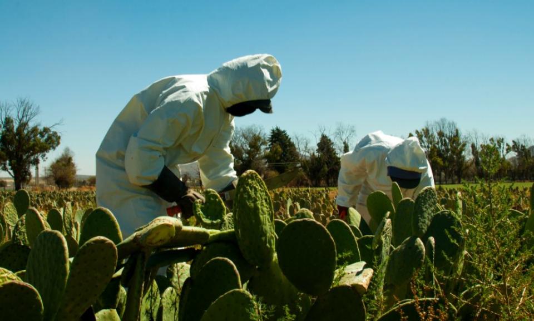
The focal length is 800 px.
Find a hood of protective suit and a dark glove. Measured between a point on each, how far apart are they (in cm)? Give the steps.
Hood of protective suit: at (246, 79), depth ≈ 356.1 cm
Dark glove: at (168, 186), depth ≈ 348.1 cm
Gap across the image ≈ 58.0 cm
Depth gap = 356.1 − 348.1 = 8.0 cm
Straight-line distance = √(gap across the image² + depth gap²) = √(58.0² + 8.0²) = 58.5 cm
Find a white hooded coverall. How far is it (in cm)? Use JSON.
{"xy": [176, 134], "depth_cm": 344.9}
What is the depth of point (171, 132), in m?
3.42
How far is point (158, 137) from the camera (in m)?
3.39
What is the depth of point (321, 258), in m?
2.16
